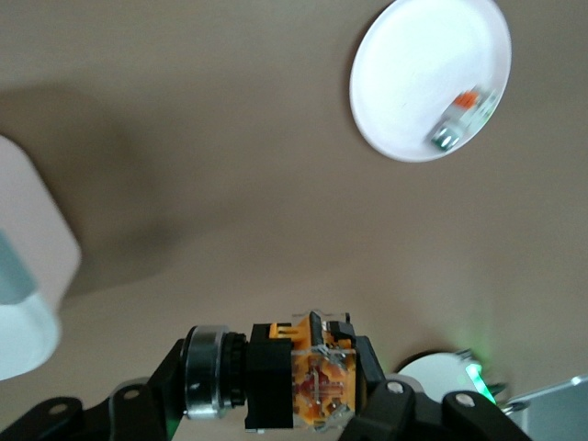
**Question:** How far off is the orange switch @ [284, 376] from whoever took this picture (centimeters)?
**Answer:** 12.7 centimeters

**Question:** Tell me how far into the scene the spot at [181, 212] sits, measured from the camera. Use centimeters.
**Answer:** 44.4 centimeters

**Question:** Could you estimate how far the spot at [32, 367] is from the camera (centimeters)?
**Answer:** 33.6 centimeters

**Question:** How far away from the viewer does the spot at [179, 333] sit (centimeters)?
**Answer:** 53.2 centimeters

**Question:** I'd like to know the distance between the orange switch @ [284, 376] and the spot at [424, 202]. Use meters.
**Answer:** 0.407 meters

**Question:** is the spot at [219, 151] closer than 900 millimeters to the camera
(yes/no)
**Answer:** Yes

